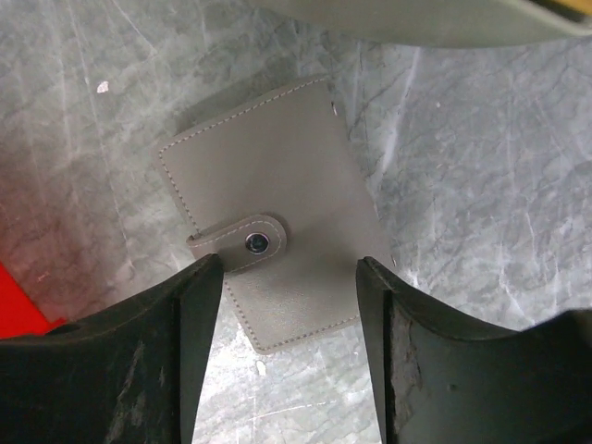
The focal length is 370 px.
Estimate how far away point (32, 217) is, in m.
0.168
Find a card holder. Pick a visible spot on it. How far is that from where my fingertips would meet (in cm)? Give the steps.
Where the fingertips would meet: pixel (295, 260), depth ≈ 14.9 cm
Card holder: pixel (264, 178), depth ≈ 14.9 cm
Ahead = object depth − fingertip depth = 14.9 − 14.9 = 0.0 cm
Right of the fingertips ≈ -1.3 cm
Down from the fingertips ≈ -3.4 cm
Straight-line distance = √(ahead² + right² + down²) = √(0.0² + (-1.3)² + (-3.4)²) = 3.6 cm
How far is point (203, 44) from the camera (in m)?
0.157
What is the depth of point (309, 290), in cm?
16.1
